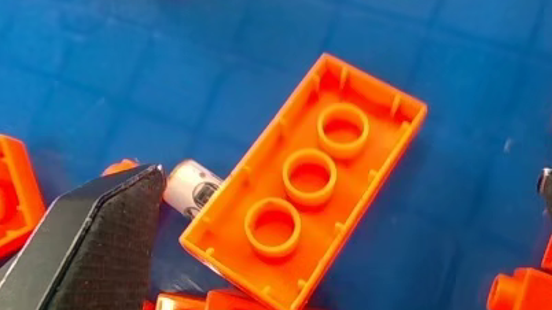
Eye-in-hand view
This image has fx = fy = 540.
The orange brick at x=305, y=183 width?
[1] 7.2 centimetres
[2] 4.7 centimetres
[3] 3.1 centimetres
3
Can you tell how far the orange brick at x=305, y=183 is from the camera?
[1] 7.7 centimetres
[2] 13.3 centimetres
2
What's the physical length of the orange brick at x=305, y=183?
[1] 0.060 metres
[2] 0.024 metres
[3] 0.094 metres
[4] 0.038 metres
1
